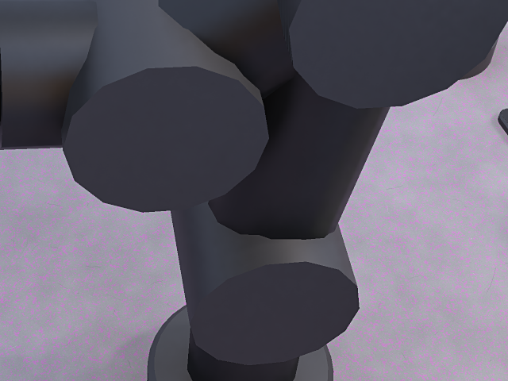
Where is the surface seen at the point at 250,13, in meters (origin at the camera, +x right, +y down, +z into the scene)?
(-0.001, -0.071, 0.425)

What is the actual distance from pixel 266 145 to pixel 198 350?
6.92 inches

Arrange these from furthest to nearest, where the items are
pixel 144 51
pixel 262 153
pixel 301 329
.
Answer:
pixel 301 329 > pixel 262 153 > pixel 144 51

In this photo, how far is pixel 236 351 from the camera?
55.3 centimetres

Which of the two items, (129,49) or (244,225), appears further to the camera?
(244,225)

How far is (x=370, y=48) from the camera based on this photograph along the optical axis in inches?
16.22

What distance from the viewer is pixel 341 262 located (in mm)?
527

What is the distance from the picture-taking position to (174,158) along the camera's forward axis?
0.457 meters

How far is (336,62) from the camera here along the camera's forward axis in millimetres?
414

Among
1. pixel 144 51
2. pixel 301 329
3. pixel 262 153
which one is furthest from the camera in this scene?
pixel 301 329

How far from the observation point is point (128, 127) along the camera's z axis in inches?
17.27

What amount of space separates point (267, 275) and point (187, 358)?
0.529ft

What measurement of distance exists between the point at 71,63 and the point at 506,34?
1.988ft

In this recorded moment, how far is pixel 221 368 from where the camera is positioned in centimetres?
60.1

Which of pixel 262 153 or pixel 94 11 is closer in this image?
pixel 94 11

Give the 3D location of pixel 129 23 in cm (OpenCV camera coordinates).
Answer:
(-5.1, -6.9, 43.8)

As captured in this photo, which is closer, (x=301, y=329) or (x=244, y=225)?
(x=244, y=225)

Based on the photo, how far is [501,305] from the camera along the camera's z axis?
744 millimetres

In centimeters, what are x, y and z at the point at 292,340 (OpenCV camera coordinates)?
(2.0, 7.9, 55.6)

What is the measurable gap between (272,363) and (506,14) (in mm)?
263

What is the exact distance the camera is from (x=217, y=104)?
0.438 m

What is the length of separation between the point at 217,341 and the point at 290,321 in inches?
1.53

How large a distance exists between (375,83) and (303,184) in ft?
0.254
